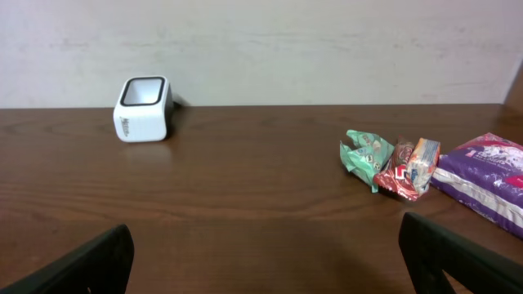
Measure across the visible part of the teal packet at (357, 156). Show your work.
Actual size ~ 6.0 cm
Endpoints: (340, 150), (383, 166)
Size in pixels = sqrt((383 - 340)**2 + (166 - 150)**2) = 46 px
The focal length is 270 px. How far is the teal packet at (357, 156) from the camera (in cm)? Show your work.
Distance from the camera = focal length * actual size / size in pixels = 270 * 6.0 / 46 = 35.2 cm
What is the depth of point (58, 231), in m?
0.31
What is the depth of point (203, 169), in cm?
40.8
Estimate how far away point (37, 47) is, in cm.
55.9
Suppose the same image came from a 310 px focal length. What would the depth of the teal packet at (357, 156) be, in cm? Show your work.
Distance from the camera = focal length * actual size / size in pixels = 310 * 6.0 / 46 = 40.4 cm
